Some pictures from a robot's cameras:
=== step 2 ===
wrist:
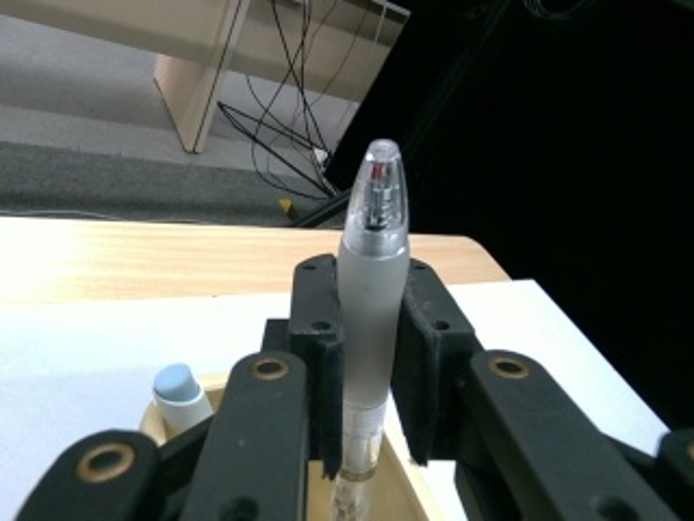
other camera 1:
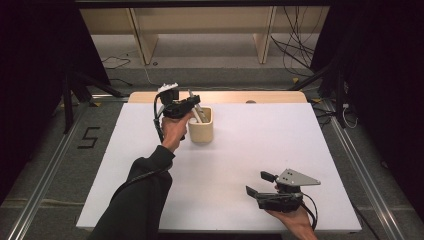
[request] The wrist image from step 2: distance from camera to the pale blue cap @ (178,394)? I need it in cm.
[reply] 13 cm
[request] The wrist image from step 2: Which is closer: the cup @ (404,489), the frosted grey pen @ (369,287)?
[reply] the frosted grey pen
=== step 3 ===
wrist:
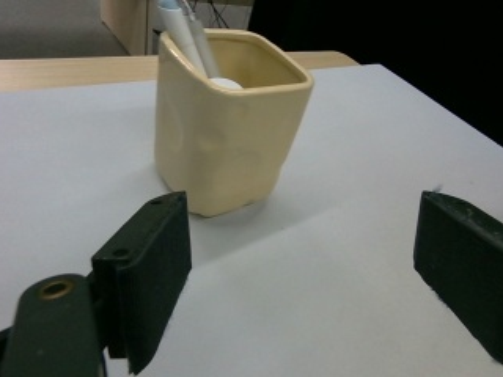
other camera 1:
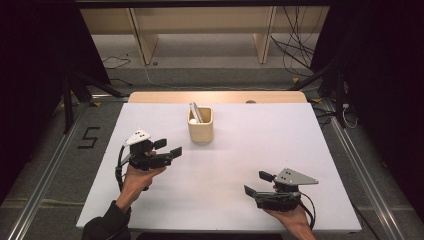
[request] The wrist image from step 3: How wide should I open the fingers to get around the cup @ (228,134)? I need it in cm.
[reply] 10 cm
